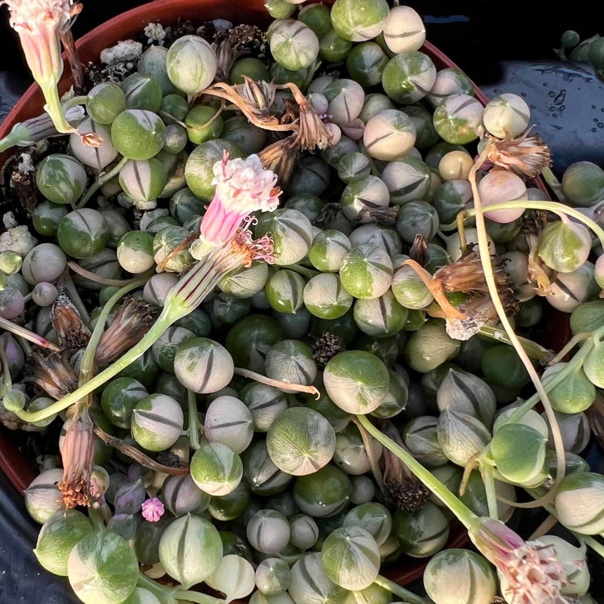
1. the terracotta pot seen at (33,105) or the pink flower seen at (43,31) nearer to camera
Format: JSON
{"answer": "pink flower"}
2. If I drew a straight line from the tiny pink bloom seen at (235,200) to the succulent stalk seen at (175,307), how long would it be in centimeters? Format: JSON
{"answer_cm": 2.0}
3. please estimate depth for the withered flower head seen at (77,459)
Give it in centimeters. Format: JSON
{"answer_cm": 15.3}
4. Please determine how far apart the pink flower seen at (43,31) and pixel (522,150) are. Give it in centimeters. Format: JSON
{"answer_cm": 8.6}
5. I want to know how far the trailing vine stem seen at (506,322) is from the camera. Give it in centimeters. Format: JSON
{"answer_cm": 15.9}
